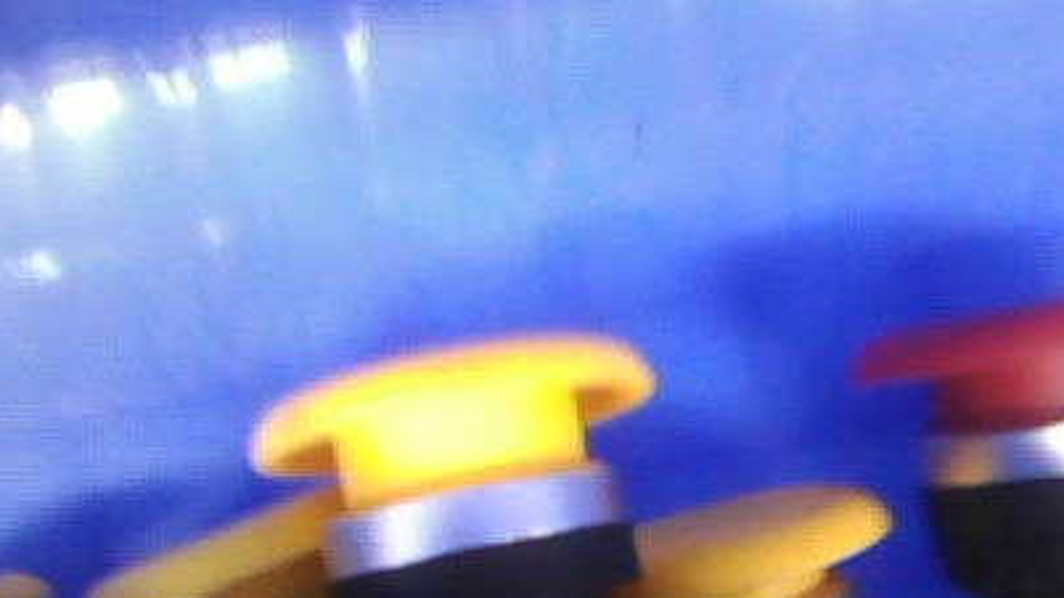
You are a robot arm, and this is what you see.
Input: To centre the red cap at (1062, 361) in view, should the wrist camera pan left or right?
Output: right
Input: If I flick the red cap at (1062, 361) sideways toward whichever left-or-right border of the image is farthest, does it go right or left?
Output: left
